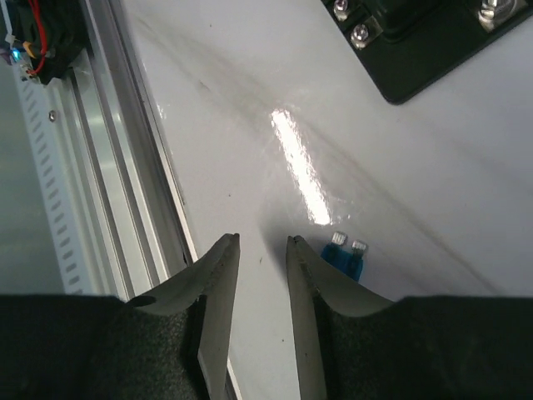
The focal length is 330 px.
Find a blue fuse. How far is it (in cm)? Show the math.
Pixel: (348, 262)
Edges: (330, 243), (363, 263)
Span in pixels = sqrt((363 - 330)**2 + (263 - 243)**2) = 39 px
True span ~ 1.7 cm
Distance = focal length * true span / span in pixels = 330 * 1.7 / 39 = 14.4 cm
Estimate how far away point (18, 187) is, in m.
0.320
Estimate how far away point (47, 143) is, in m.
0.286
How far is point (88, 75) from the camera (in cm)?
24.5
